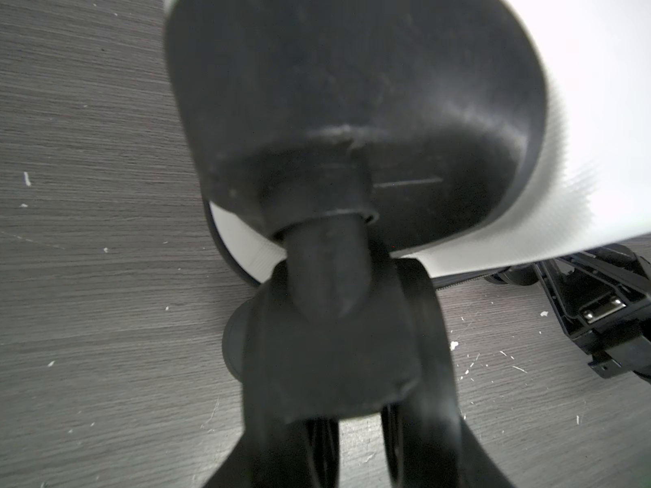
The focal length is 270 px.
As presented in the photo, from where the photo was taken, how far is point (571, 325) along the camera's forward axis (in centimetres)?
20.8

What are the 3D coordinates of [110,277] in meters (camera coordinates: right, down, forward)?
(-0.152, 0.022, 0.214)

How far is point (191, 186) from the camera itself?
23.6 cm

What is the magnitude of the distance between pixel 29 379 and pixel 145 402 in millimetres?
67

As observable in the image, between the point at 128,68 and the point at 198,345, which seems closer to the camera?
the point at 198,345

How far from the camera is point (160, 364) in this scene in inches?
8.32

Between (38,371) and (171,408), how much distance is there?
8.2 cm

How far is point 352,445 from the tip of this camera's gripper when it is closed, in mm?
174

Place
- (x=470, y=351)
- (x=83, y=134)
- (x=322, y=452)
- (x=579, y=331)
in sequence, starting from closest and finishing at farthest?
(x=322, y=452) → (x=579, y=331) → (x=83, y=134) → (x=470, y=351)

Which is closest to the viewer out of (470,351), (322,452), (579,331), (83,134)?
(322,452)

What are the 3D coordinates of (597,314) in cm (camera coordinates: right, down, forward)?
(21.0, 5.1, 19.1)

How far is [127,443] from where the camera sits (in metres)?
0.200

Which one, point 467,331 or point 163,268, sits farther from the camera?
point 467,331

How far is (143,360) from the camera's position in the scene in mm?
209

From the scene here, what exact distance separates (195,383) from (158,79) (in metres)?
0.234

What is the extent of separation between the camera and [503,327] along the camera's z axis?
0.287m

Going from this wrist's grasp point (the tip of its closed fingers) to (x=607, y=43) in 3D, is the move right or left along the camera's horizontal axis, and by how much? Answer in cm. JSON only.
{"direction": "right", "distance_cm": 4.5}

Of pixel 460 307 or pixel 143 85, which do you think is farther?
pixel 460 307

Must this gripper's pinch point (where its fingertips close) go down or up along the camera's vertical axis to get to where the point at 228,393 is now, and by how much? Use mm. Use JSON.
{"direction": "down", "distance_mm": 57}

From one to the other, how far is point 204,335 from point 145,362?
38 mm

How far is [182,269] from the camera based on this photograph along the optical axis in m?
0.225

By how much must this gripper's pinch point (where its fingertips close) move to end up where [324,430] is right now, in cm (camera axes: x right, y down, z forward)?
(-0.9, -0.4, -2.6)

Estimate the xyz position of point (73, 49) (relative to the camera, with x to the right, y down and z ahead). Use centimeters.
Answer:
(-19.8, -14.5, 23.3)

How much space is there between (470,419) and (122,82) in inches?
16.53

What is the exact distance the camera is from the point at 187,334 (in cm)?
21.8

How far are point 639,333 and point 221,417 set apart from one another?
306mm

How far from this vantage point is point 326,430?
0.229 feet
